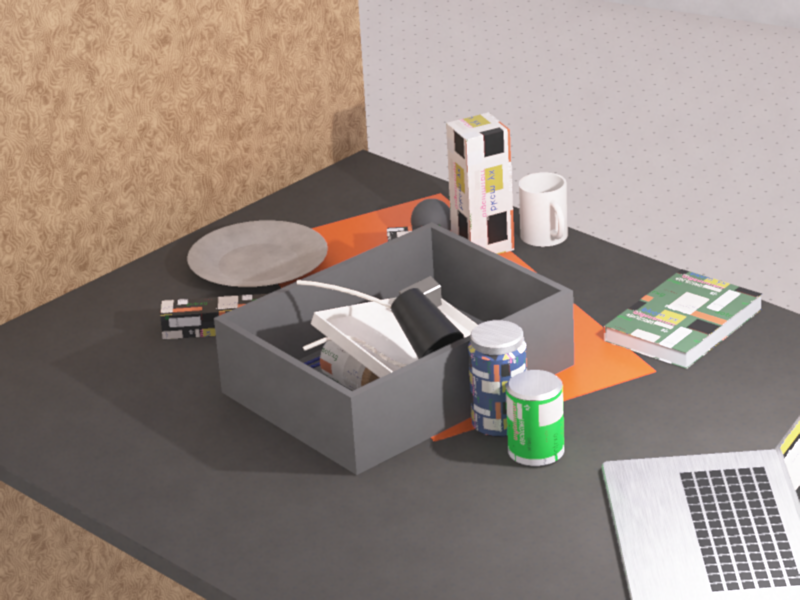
the box seen at 481,181 depth from viewpoint: 3.64 meters.
distance from camera to the can seen at 535,418: 3.14 meters.
straight-line distance pixel 37,558 to the box seen at 481,181: 0.93 meters.
estimated depth of the laptop seen at 709,523: 3.03 meters.
the plate seen at 257,253 distance to camera: 3.75 meters.
depth at pixel 673,112: 5.93 meters.
farther from viewpoint pixel 615,488 vs pixel 37,558: Pixel 37,558.
depth to pixel 469,340: 3.24 meters.
